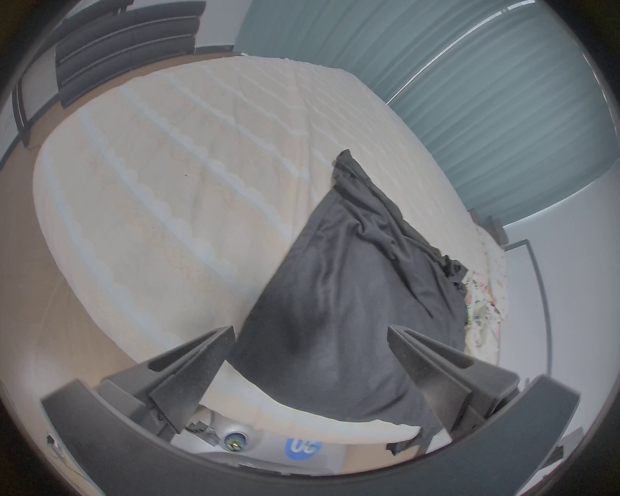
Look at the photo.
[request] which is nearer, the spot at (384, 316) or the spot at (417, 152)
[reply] the spot at (384, 316)
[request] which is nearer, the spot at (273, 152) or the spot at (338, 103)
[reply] the spot at (273, 152)
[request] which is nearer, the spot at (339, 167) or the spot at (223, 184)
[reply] the spot at (223, 184)
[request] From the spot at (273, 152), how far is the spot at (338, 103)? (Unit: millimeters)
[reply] around 376 mm
